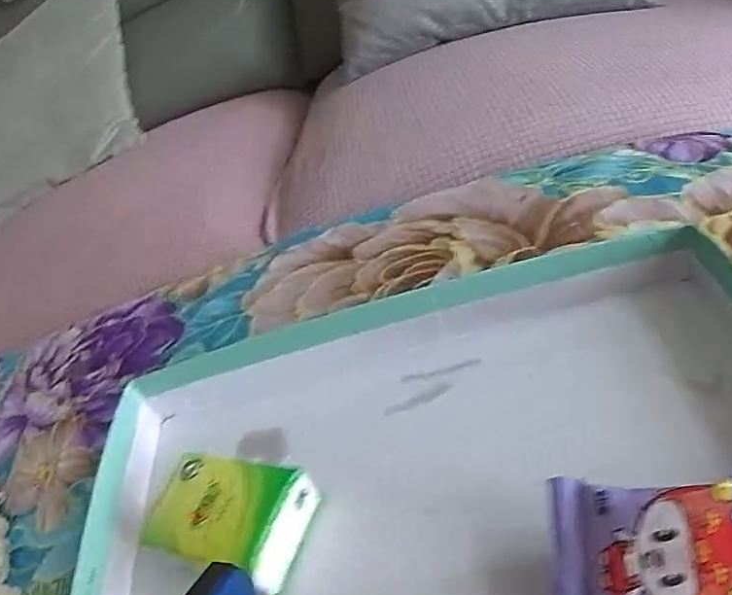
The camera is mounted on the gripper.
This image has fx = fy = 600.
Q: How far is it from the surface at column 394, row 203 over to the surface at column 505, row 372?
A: ~24.0 cm
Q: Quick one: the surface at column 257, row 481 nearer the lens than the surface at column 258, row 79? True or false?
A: true
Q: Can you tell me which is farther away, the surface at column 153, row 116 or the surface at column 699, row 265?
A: the surface at column 153, row 116
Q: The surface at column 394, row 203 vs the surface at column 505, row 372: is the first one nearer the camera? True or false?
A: false
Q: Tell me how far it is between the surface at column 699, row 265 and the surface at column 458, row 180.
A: ~23.8 cm
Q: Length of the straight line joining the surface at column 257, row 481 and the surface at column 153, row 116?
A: ~84.8 cm
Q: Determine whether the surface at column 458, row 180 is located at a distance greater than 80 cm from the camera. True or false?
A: false
